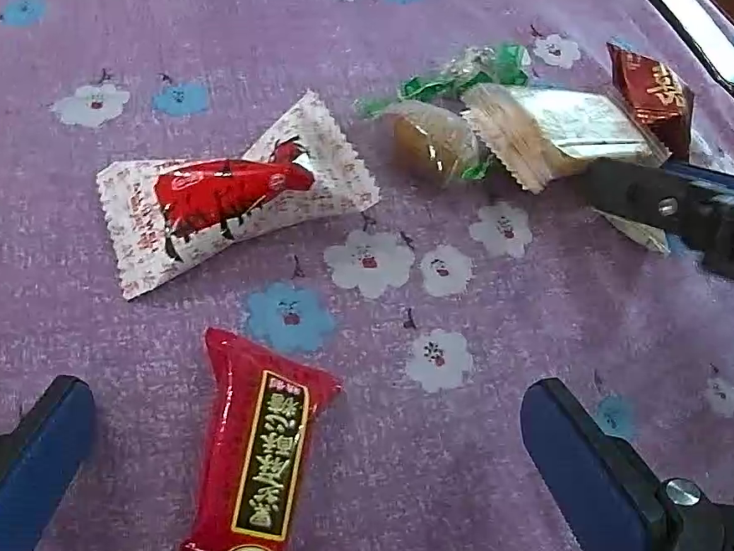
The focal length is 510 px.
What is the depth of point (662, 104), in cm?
19.0
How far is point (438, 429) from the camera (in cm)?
12.2
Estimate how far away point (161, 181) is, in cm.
13.4
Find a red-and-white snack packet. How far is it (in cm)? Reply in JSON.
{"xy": [171, 214], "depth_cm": 13.1}
